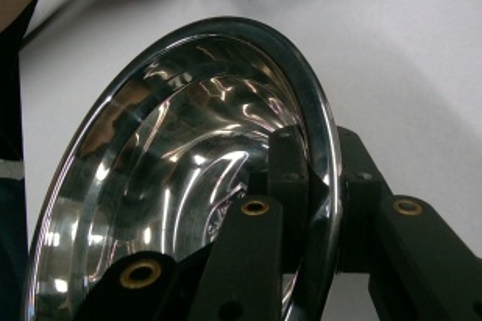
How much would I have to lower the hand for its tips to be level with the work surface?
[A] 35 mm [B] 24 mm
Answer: A
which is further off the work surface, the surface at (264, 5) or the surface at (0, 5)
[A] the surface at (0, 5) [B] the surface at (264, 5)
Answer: A
